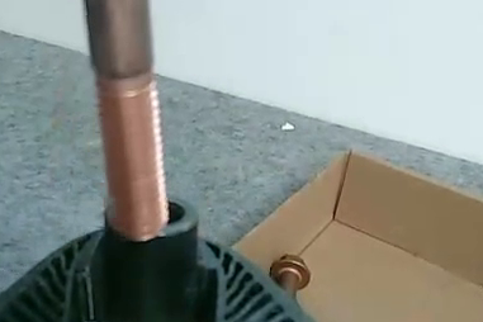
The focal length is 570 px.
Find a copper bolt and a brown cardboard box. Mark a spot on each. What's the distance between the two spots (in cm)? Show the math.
Copper bolt: at (290, 275), depth: about 29.4 cm
Brown cardboard box: at (429, 288), depth: about 31.3 cm
Offset in the image plane: about 7.9 cm
Depth offset = 31.3 - 29.4 = 1.9 cm
Distance = sqrt(offset in the image plane^2 + depth offset^2) = sqrt(7.9^2 + 1.9^2) = 8.1 cm
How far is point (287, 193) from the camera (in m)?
0.390
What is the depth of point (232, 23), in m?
0.502
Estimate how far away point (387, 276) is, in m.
0.319
